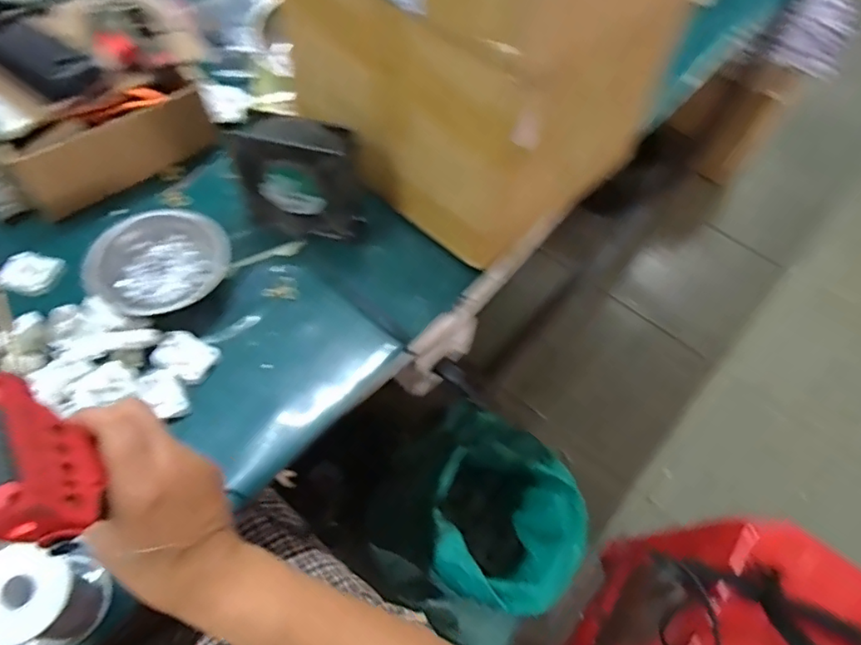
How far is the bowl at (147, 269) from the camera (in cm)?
57.9
